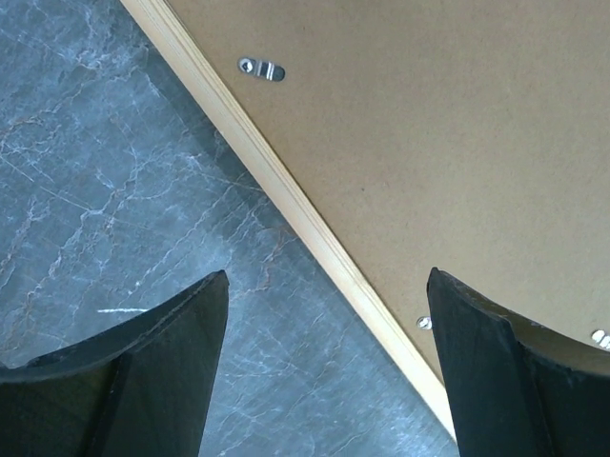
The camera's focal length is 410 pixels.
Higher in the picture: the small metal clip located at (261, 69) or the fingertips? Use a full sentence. The small metal clip located at (261, 69) is higher in the picture.
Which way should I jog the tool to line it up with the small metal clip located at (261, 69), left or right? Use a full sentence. To bring the tool in line with the small metal clip located at (261, 69), nudge it left.
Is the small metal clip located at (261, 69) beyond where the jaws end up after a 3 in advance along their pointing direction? yes
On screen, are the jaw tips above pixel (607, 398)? Yes.
